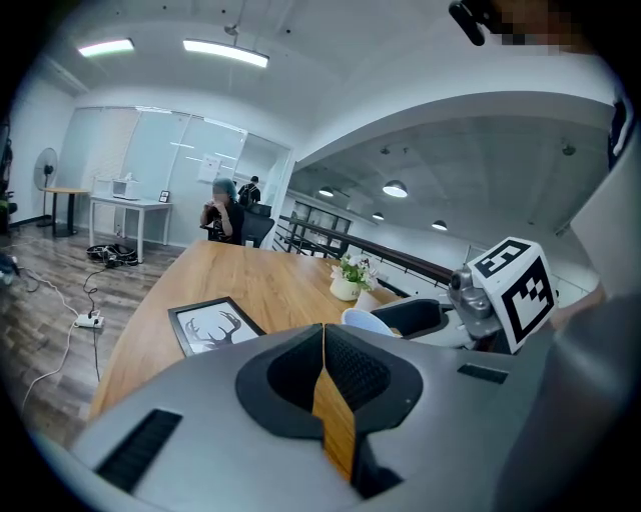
<question>How much further from the camera does the surface at (403, 255) appear to be than the surface at (292, 339)?
A. 0.8 metres B. 0.6 metres</question>
<answer>A.</answer>
<question>How much further from the camera does the surface at (354, 204) appear to be than the surface at (396, 193)?
A. 2.9 metres B. 4.3 metres C. 1.9 metres</question>
<answer>A.</answer>
<question>How much further from the camera does the surface at (341, 163) appear to be than the blue cup at (367, 321)?
A. 2.2 metres B. 0.6 metres C. 1.1 metres D. 4.1 metres</question>
<answer>D.</answer>
<question>How much further from the camera does the surface at (360, 232) appear to be than the surface at (325, 138)?
A. 4.0 metres B. 0.4 metres C. 0.9 metres D. 1.9 metres</question>
<answer>A.</answer>
